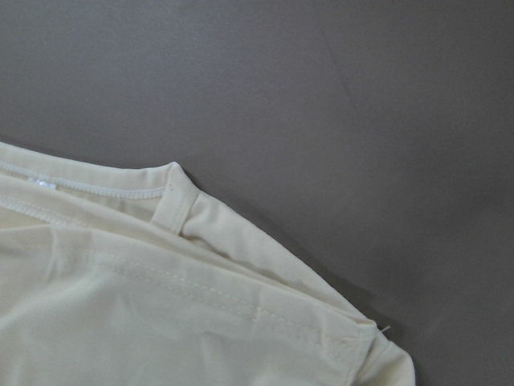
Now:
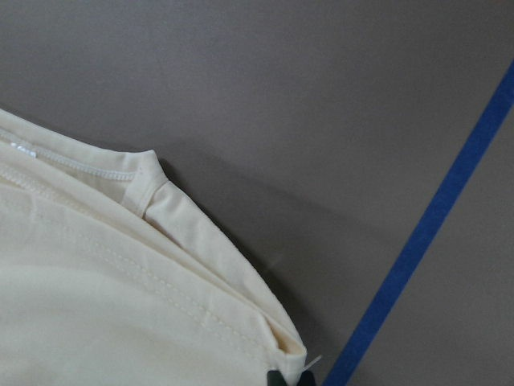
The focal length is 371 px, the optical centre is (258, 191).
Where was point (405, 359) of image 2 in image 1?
out of view
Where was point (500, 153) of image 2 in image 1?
out of view
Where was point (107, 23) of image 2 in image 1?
[264, 38]
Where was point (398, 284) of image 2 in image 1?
out of view
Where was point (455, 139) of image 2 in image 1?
out of view
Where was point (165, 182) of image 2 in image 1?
moved
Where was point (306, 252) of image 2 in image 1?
out of view
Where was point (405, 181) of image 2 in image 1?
out of view
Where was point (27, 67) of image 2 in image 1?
[169, 95]
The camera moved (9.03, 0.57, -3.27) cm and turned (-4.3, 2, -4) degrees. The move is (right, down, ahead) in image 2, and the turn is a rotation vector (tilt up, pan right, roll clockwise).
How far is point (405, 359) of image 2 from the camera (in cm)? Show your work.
In image 1: out of view, so can't triangulate
Estimated depth ≈ 19.2 cm
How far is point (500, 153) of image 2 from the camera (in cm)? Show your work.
In image 1: out of view, so can't triangulate
Estimated depth ≈ 18.1 cm
